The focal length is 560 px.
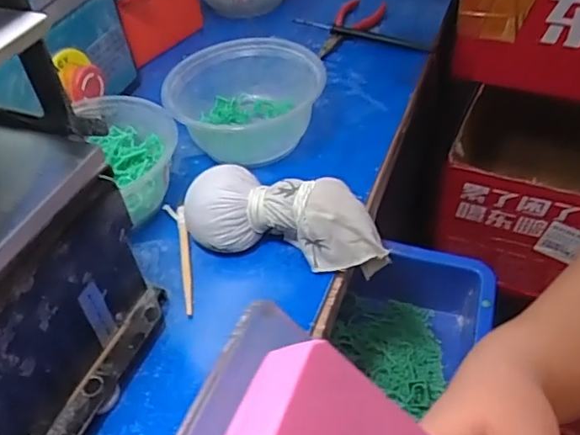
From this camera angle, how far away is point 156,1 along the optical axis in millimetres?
582

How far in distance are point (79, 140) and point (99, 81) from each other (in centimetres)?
22.1

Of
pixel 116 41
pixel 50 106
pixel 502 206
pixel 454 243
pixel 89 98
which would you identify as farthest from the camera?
pixel 454 243

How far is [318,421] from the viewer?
156mm

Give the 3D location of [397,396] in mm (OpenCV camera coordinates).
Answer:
(91, 151, 472)

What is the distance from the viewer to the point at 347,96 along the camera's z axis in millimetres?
542

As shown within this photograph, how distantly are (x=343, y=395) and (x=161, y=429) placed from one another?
199 millimetres

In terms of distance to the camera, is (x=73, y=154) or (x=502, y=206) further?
(x=502, y=206)

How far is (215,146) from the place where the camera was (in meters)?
0.47

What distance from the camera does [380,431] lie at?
16.8 centimetres

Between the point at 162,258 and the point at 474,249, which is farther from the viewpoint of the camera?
the point at 474,249

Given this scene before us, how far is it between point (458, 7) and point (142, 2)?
0.34 metres

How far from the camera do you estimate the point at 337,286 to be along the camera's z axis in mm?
394

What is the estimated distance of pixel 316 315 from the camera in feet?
1.23

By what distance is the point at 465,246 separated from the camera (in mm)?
666

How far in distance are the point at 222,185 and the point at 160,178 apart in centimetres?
5.9

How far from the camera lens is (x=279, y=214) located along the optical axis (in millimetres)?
393

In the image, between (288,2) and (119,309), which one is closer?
(119,309)

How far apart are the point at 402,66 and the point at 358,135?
132 mm

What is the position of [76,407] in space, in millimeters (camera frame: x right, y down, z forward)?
(-125, 111, 326)

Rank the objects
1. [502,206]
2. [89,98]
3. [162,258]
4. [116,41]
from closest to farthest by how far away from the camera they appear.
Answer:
[162,258] → [89,98] → [116,41] → [502,206]

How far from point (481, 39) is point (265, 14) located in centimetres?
26.0

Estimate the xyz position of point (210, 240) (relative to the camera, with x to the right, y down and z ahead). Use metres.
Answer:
(-0.057, 0.016, 0.401)
